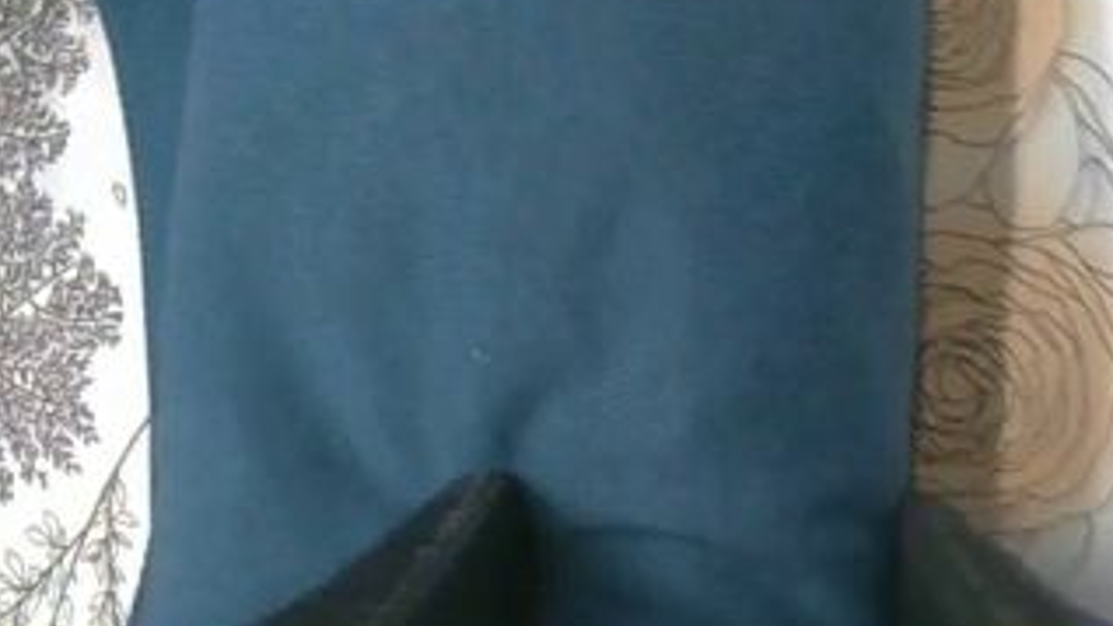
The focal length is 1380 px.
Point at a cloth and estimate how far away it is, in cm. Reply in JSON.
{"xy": [526, 120], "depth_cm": 13.4}
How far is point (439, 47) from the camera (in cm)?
13.8
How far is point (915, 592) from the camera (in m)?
0.13
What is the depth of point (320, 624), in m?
0.10
